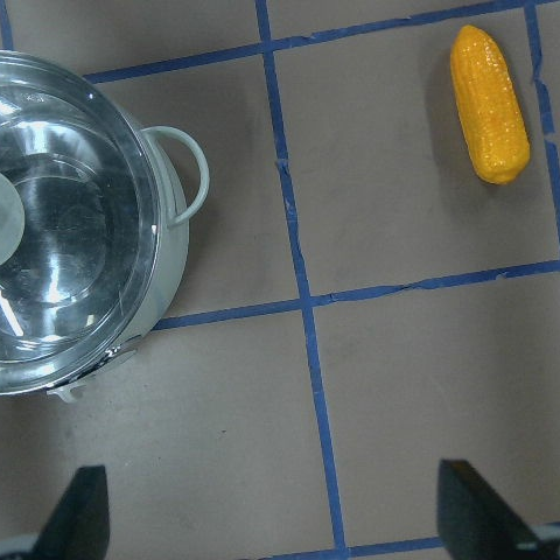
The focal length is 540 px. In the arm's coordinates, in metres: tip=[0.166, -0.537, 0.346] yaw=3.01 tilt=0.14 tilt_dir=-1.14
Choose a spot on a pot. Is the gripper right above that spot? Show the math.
Pot: at (172, 250)
Spot straight below the gripper: (272, 352)
Gap right in the picture ≈ -0.076 m
Gap up in the picture ≈ 0.090 m
Picture right, in the arm's axes = (cos(yaw), sin(yaw)) = (cos(3.01), sin(3.01)) = (-0.991, 0.131)
Picture up, in the arm's axes = (-sin(yaw), cos(yaw)) = (-0.131, -0.991)
Move = gap right × picture right + gap up × picture up = -0.076 × (-0.991, 0.131) + 0.090 × (-0.131, -0.991) = (0.064, -0.099) m
Target = tip + move = (0.166, -0.537) + (0.064, -0.099) = (0.230, -0.636) m
Distance to move = √(0.064² + (-0.099)²) = 0.118 m
Lined up (within 0.02 m)? 0.118 ≥ 0.02, so no
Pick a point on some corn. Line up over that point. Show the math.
Corn: at (489, 103)
Spot straight below the gripper: (272, 352)
Gap right in the picture ≈ 0.184 m
Gap up in the picture ≈ 0.211 m
Picture right, in the arm's axes = (cos(yaw), sin(yaw)) = (cos(3.01), sin(3.01)) = (-0.991, 0.131)
Picture up, in the arm's axes = (-sin(yaw), cos(yaw)) = (-0.131, -0.991)
Move = gap right × picture right + gap up × picture up = 0.184 × (-0.991, 0.131) + 0.211 × (-0.131, -0.991) = (-0.210, -0.185) m
Target = tip + move = (0.166, -0.537) + (-0.210, -0.185) = (-0.044, -0.722) m
Distance to move = √((-0.210)² + (-0.185)²) = 0.280 m
Lined up to begin with (within 0.02 m)? 0.280 ≥ 0.02, so no
